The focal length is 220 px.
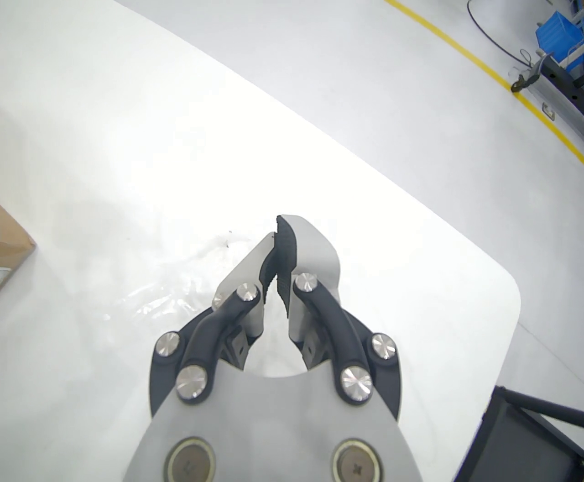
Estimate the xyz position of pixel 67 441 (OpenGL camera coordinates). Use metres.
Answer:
(-0.140, -0.136, -0.120)

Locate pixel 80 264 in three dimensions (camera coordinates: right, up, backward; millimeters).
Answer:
(-142, -23, -145)

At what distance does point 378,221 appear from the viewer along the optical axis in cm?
18.7

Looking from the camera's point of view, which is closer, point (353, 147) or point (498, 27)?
point (353, 147)

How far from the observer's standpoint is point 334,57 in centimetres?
104.5

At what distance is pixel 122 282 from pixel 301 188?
0.148m

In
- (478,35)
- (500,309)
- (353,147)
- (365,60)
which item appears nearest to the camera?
(500,309)

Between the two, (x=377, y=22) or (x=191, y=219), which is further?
(x=377, y=22)

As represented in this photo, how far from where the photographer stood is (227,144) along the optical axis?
18.1cm

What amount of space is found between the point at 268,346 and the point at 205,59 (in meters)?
0.257

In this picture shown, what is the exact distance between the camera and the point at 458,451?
144 mm

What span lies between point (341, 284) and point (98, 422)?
7.34 inches

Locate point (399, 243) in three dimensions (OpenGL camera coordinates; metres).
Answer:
(0.099, -0.010, -0.184)

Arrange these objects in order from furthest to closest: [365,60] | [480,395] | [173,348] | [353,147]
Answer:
1. [365,60]
2. [353,147]
3. [480,395]
4. [173,348]

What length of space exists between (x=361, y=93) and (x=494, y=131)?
870 mm

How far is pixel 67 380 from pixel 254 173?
0.633ft

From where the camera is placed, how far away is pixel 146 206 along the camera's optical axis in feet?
0.524

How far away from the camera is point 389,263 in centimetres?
17.7

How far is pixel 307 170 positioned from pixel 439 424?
22.4 centimetres

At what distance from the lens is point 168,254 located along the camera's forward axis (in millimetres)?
154

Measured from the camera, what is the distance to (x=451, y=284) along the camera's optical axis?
183 mm

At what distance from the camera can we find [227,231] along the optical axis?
0.163 metres

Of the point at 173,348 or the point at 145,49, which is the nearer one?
the point at 173,348
